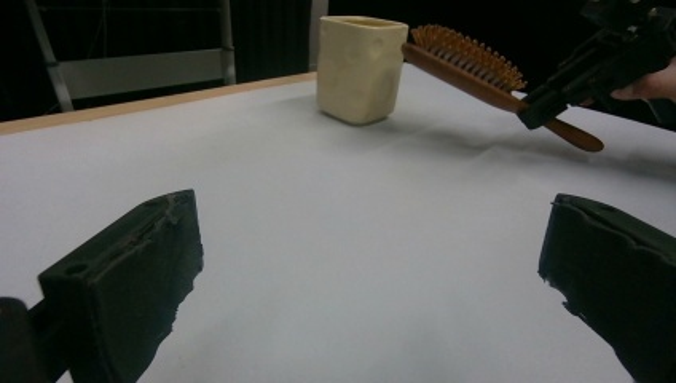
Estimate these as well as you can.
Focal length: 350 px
Input: Next: pixel (174, 72) or pixel (474, 75), which is closer to the camera?
Output: pixel (474, 75)
Input: Next: pixel (287, 21) or pixel (217, 43), which is closer to the camera?
Output: pixel (217, 43)
Input: Next: pixel (224, 18) or pixel (483, 56), which is closer to the camera?
Output: pixel (483, 56)
Input: How far into the scene is pixel (118, 138), counting from the camera? Roughly is fine.
Output: 33 centimetres
